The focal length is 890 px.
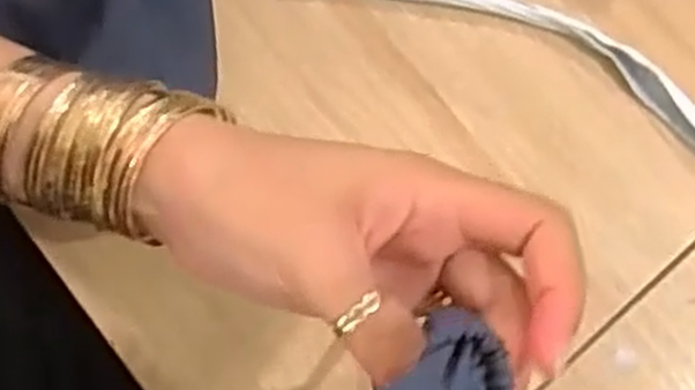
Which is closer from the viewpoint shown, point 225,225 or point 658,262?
point 225,225

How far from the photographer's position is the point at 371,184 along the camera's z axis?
0.846 ft

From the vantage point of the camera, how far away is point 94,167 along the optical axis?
291 mm

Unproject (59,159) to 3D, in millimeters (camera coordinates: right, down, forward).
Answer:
(-93, -12, 292)

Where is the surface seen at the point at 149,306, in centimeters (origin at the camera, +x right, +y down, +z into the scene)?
(-8.6, 4.7, 39.9)

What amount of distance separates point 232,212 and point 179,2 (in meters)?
0.136

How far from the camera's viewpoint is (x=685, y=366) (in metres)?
0.388

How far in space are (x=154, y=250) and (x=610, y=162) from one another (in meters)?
0.210

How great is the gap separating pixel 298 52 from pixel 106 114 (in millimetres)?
155

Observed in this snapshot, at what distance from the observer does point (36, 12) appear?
0.343 meters

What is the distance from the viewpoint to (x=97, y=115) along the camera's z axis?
0.290m

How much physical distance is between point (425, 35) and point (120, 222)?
0.185 meters

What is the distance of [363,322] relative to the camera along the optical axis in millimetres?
243

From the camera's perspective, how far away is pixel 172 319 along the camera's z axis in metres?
0.396

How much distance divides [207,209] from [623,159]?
0.225m

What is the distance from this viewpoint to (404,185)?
25.7 centimetres

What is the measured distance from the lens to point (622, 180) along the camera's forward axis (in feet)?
1.336

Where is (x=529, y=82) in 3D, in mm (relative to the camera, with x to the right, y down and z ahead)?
(86, -53, 414)

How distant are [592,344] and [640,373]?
0.023 metres
